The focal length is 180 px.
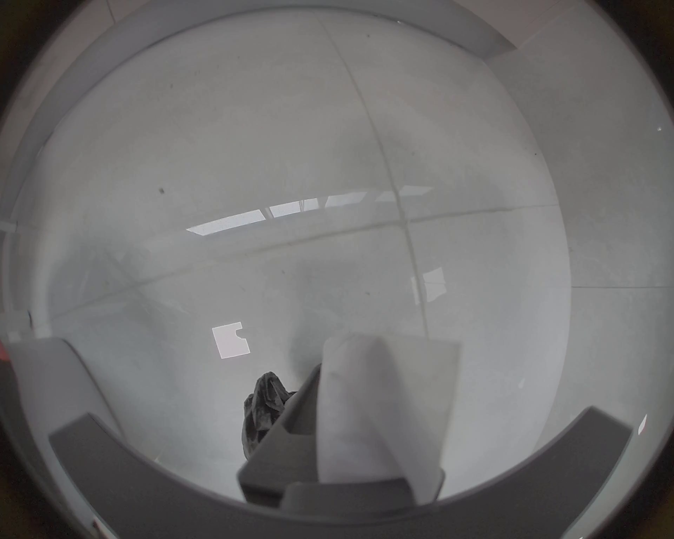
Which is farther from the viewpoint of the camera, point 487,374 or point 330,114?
point 487,374

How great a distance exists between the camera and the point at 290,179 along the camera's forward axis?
13.4 centimetres

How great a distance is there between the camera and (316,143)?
0.137 meters

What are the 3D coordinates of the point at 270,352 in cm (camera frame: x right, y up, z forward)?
(-5.4, -6.7, 13.7)

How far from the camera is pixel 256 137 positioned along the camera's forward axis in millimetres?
127

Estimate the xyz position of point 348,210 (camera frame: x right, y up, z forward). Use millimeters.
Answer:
(10, 48, 143)

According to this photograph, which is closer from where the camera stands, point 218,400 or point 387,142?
point 218,400

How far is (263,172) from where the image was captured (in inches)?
5.09

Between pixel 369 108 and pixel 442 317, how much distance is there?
8.96 inches

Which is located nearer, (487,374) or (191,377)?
(191,377)

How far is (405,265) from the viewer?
15.8cm

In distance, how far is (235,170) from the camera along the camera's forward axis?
124 millimetres

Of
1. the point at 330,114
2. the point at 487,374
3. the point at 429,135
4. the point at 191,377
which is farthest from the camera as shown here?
the point at 487,374

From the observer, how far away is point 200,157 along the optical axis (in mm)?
117

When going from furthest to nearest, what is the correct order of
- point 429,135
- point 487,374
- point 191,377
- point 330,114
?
point 487,374
point 429,135
point 330,114
point 191,377

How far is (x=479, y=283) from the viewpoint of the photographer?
0.176 meters

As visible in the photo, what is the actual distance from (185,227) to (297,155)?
0.354 feet

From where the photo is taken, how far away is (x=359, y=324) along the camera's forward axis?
0.506 ft

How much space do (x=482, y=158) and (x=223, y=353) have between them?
14.72 inches

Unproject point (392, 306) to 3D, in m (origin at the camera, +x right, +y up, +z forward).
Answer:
(0.051, -0.033, 0.158)

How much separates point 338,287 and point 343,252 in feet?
0.096

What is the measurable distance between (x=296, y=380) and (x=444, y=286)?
0.540 ft

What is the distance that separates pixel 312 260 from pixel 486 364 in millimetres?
271
